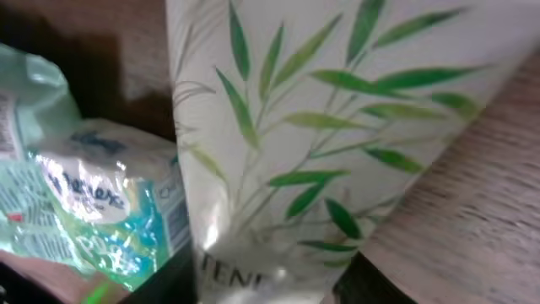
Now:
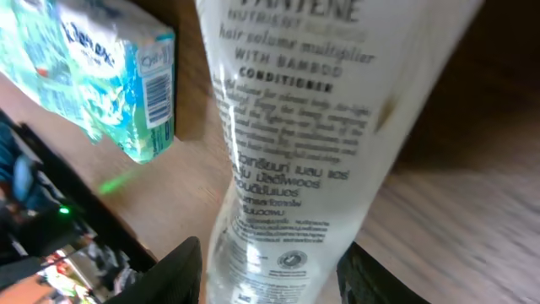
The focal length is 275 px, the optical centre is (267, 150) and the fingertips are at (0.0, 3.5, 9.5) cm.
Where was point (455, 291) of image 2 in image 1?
out of view
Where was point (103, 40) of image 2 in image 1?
[106, 182]
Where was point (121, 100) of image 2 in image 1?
[135, 244]
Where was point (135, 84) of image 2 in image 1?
[154, 224]
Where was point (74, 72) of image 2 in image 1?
[66, 220]
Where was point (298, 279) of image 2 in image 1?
out of view
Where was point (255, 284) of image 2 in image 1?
out of view
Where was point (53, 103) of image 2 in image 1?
[31, 248]
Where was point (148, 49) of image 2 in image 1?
[166, 178]
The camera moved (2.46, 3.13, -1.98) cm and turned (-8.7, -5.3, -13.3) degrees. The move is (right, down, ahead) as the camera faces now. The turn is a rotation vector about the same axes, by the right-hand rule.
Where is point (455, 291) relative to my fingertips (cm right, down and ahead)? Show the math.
Match in image 1: out of view, so can't triangulate
Estimated depth ≈ 10.0 cm
Right of the camera = (x - centre x) × depth / focal length = (455 - 267) × 10.0 / 275 = 6.8 cm
Down from the camera = (y - centre y) × depth / focal length = (291 - 150) × 10.0 / 275 = 5.1 cm
Offset = (right, down, depth) - fingertips = (6.8, 5.1, 10.0) - (0.0, 3.5, 9.5) = (6.8, 1.6, 0.5) cm
Is that point where the fingertips would close? no
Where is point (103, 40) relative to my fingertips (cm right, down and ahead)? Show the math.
Match in image 1: (106, 182)
Lens distortion: small
Corrected for the turn = (106, 182) rotated by (8.7, 5.3, 13.3) degrees = (140, 107)
Disparity in y = 107 - 40 = 67 px
Pixels from centre = 107 - 150 = -43 px
Depth = (focal length × move down - pixels from centre × move ahead) / disparity = (275 × 3.13 - (-43) × (-1.98)) / 67 = (860.75 - 85.14) / 67 = 775.61 / 67 = 11.6 cm
Right of the camera = (x - centre x) × depth / focal length = (103 - 267) × 11.6 / 275 = -6.9 cm
Down from the camera = (y - centre y) × depth / focal length = (40 - 150) × 11.6 / 275 = -4.6 cm
Offset = (right, down, depth) - fingertips = (-6.9, -4.6, 11.6) - (0.0, 3.5, 9.5) = (-6.9, -8.1, 2.1) cm
Is that point where the fingertips would close? no
